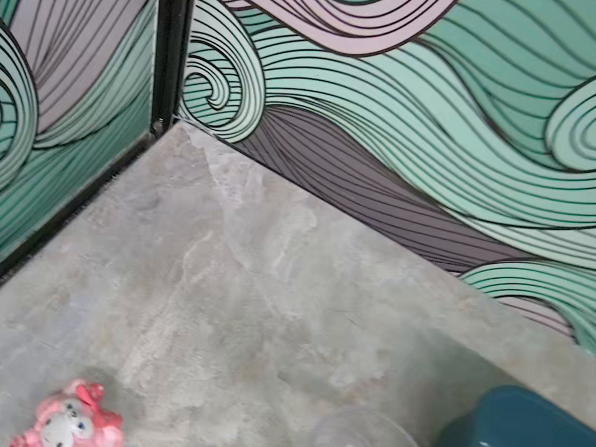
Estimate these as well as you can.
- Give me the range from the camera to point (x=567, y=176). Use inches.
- Approx. 17.2 inches.
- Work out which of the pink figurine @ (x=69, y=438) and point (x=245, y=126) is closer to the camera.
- The pink figurine @ (x=69, y=438).
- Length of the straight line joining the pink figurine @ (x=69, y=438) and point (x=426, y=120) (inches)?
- Approx. 17.1 inches.
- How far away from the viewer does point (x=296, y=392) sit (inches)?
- Approx. 12.6 inches.
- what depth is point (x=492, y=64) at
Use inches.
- Approx. 15.7 inches.
